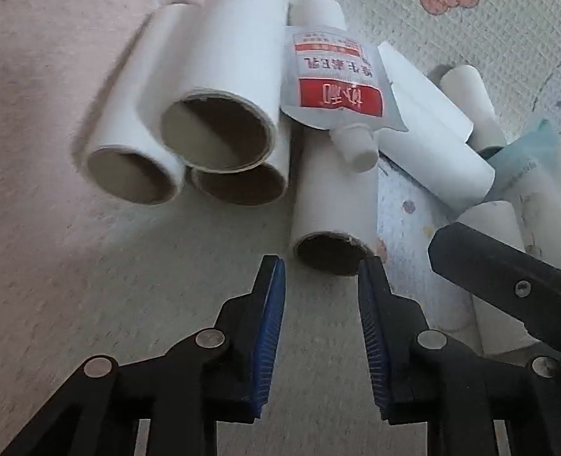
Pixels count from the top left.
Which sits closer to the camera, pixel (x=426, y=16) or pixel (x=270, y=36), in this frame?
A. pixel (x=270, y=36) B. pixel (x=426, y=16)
A.
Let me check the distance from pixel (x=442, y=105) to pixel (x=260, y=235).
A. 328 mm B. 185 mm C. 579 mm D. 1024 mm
B.
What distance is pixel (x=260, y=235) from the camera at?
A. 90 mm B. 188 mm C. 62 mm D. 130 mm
B.
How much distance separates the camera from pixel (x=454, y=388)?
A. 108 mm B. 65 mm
B.
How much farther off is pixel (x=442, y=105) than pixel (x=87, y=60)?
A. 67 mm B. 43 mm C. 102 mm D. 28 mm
C.
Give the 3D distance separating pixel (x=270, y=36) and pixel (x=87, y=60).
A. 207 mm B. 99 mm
B.
